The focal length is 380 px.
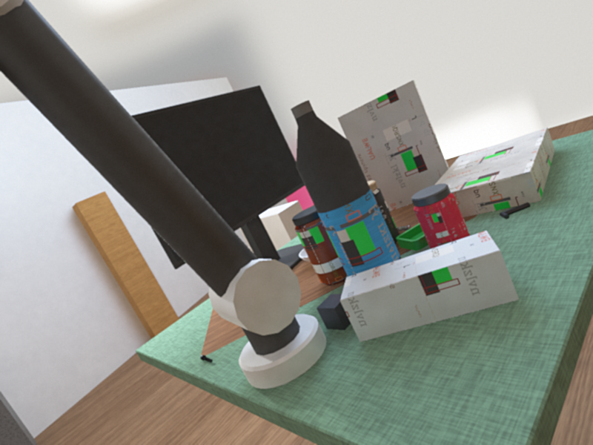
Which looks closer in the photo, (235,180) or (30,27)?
(30,27)

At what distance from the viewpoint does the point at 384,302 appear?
464 mm

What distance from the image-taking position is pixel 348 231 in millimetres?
549

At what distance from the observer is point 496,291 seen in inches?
16.77

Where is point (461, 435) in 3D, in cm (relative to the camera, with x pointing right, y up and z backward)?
(13.1, -16.9, -30.1)

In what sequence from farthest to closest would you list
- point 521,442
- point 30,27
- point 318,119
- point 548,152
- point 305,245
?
point 548,152, point 305,245, point 318,119, point 30,27, point 521,442

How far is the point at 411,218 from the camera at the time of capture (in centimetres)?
86.4

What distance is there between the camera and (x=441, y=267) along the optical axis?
1.429ft

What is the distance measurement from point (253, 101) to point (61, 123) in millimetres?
721

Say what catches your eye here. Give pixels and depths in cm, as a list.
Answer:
- box [428,287]: 44.4 cm
- bottle [341,194]: 53.6 cm
- jar [439,215]: 59.9 cm

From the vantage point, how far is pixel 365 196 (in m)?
0.548

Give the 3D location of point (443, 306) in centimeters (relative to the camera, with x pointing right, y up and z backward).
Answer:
(17.4, -9.9, -44.7)

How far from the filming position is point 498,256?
41.4 centimetres

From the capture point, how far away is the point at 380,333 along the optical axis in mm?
478

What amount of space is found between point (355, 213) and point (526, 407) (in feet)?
1.007

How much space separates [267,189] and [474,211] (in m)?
0.527

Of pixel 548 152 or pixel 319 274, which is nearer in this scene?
pixel 319 274

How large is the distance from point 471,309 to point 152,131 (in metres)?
0.698
